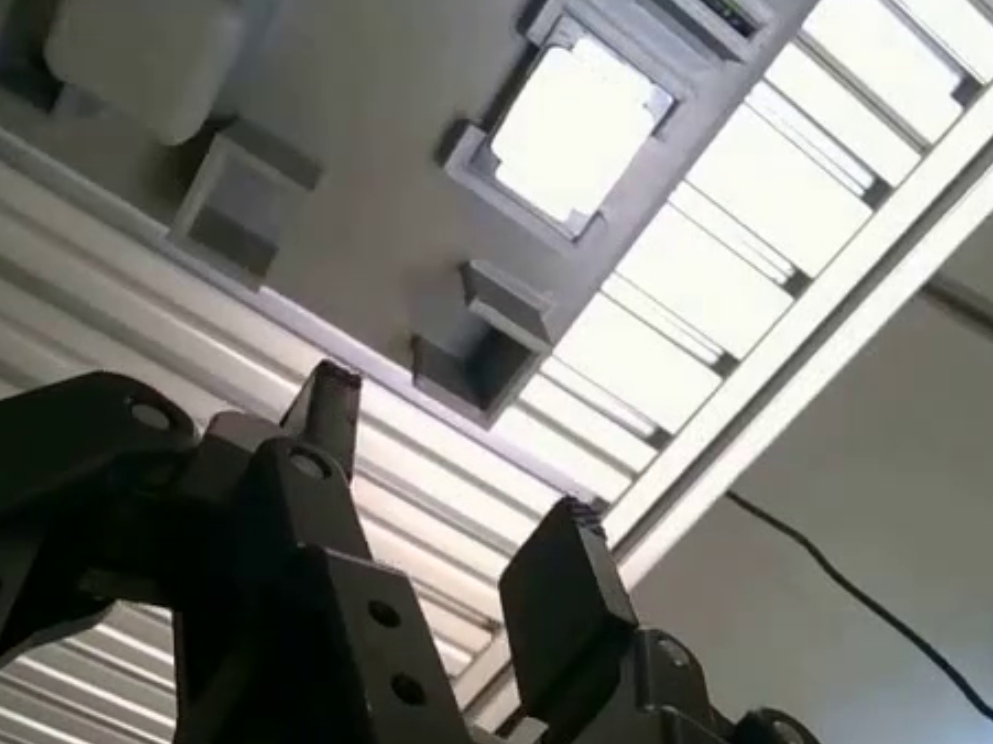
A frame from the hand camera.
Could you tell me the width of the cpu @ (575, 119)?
approx. 4.3 centimeters
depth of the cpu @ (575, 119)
approx. 27.9 centimeters
